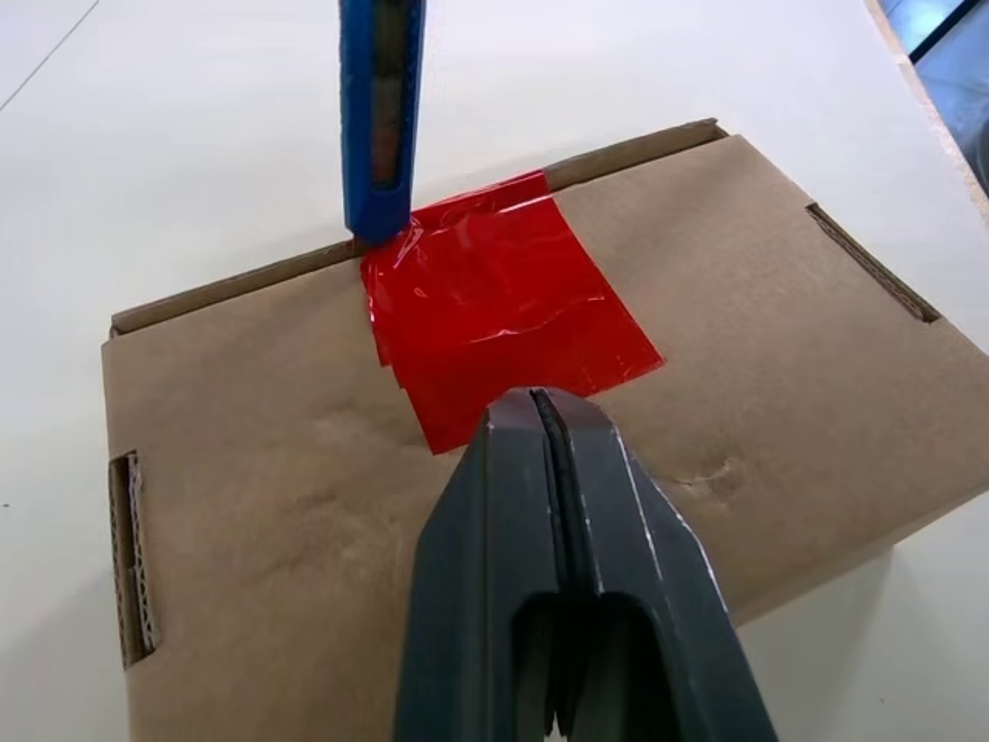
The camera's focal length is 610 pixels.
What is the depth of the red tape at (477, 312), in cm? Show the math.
Actual span ≈ 4.9 cm
Edges: (379, 350), (597, 267)
Apparent span = √((597 − 379)² + (350 − 267)²) = 233 px
Distance from the camera = focal length × actual span / apparent span = 610 × 4.9 / 233 = 12.8 cm
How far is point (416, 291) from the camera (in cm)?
12.5
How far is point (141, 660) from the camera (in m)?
0.087
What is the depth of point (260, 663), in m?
0.086
